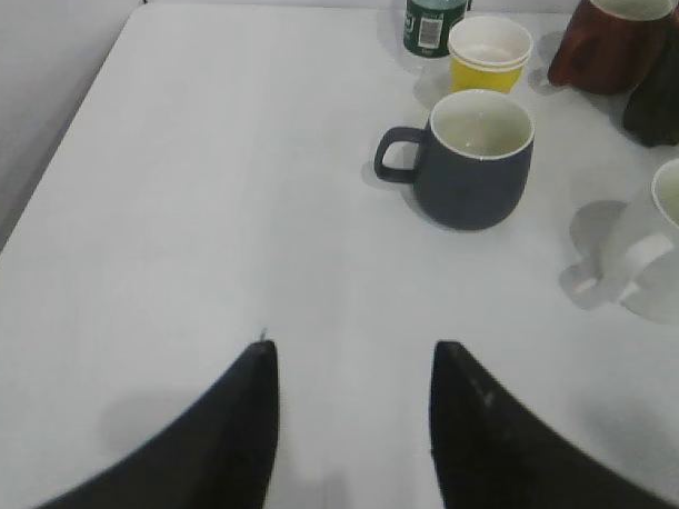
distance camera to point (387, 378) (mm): 366
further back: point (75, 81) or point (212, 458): point (75, 81)
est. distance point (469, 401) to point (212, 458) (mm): 42
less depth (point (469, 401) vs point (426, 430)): point (469, 401)
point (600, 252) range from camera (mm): 429
